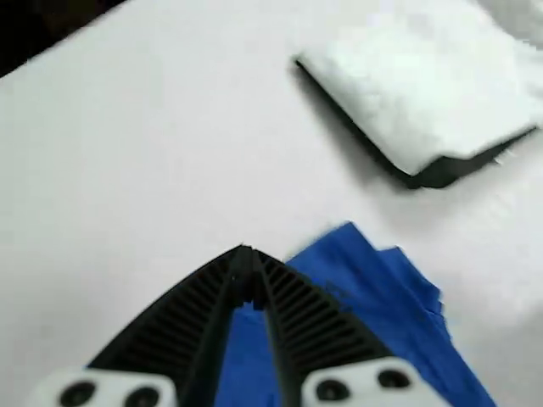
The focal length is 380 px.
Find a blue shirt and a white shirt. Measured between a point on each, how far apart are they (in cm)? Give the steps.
Blue shirt: at (383, 315), depth ~ 27.1 cm
White shirt: at (424, 76), depth ~ 27.1 cm
Gap in the image plane ~ 17.0 cm
Depth gap = 27.1 - 27.1 = 0.0 cm
Total distance = sqrt(gap in the image plane**2 + depth gap**2) = sqrt(17.0**2 + 0.0**2) = 17.0 cm
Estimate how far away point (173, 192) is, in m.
0.303
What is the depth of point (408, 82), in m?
0.270
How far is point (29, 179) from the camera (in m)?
0.310
